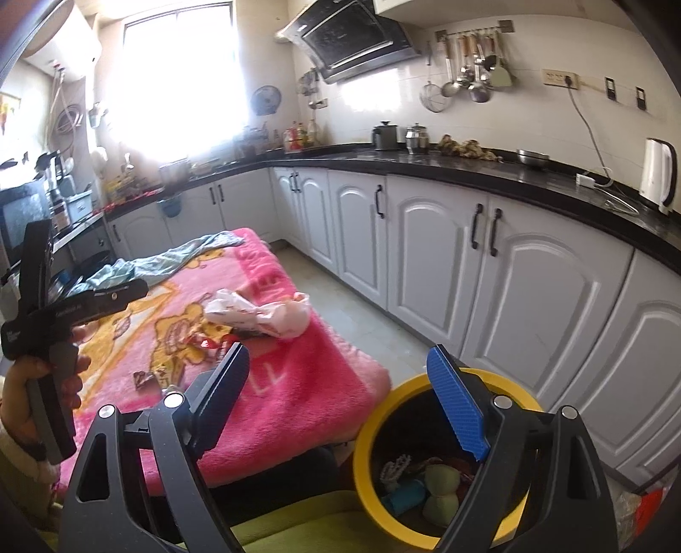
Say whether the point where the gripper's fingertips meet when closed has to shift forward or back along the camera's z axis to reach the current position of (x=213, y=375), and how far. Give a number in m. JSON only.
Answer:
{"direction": "back", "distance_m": 0.038}

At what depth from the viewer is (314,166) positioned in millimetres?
1233

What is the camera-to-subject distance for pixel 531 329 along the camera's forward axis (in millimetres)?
551

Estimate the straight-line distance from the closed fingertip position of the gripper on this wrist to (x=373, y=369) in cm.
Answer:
21.9

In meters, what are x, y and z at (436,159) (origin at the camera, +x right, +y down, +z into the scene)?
(0.341, -0.419, 0.799)

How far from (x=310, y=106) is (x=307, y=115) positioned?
120 millimetres

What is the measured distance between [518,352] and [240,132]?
247.4 centimetres

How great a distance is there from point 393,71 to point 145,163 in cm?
198.0

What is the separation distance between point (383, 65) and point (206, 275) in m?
1.502

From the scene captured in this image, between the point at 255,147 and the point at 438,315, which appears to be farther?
the point at 255,147

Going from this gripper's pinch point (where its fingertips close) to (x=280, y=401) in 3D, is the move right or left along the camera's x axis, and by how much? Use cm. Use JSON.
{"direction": "left", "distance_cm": 7.0}

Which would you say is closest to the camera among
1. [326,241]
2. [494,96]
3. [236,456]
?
[236,456]

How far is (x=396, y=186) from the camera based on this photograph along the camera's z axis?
81.9 centimetres

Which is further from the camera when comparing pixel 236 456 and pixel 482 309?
pixel 482 309

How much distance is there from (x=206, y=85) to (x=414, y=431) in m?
2.641

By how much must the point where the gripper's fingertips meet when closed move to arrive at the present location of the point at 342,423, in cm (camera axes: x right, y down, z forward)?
(0.4, 13.2, 14.2)

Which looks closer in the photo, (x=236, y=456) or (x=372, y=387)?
(x=236, y=456)

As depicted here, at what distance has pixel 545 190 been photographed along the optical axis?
1.300ft

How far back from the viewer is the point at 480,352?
2.450ft

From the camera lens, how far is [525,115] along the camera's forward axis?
0.709 metres

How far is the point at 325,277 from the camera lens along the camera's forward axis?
5.463ft

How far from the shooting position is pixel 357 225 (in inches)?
43.83

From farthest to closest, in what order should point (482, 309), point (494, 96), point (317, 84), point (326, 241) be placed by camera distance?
1. point (317, 84)
2. point (326, 241)
3. point (494, 96)
4. point (482, 309)

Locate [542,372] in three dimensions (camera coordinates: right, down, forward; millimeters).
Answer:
(582, 266, 539)

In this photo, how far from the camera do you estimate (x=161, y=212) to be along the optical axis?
1445 millimetres

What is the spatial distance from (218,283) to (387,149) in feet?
3.982

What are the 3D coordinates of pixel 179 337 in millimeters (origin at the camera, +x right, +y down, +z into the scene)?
(-289, 105, 404)
